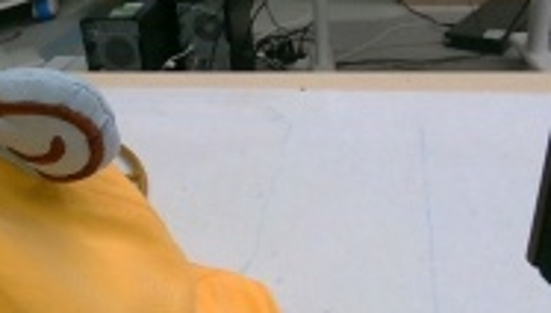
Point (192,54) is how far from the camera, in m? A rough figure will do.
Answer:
approx. 1.84 metres
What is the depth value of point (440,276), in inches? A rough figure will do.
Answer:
approx. 11 inches
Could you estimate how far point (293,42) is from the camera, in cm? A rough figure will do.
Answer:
approx. 226 centimetres
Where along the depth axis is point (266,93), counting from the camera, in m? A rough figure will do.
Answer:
approx. 0.43 metres
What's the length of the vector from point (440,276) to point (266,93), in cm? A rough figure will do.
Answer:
approx. 19 centimetres
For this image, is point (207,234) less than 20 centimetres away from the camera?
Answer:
no
